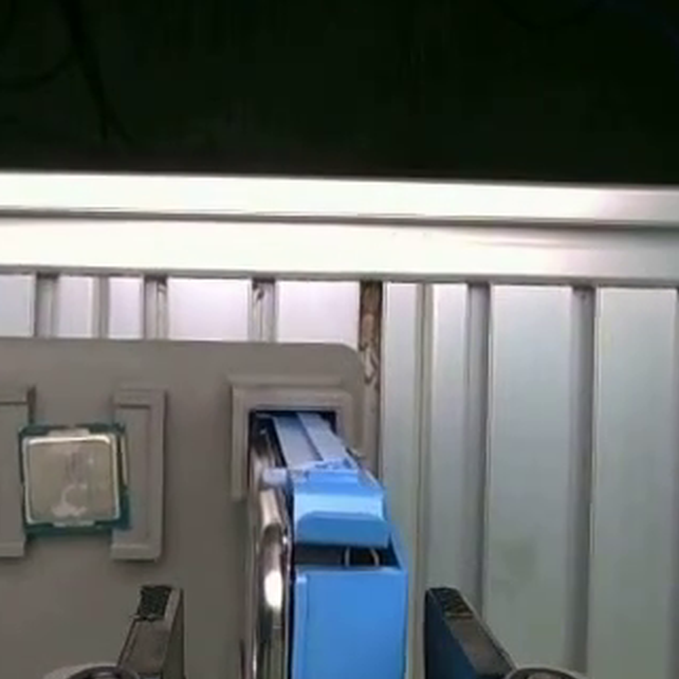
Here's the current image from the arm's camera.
Operator: how wide the small chip is? Tell me briefly.
Robot: My estimate is 3.5 centimeters.
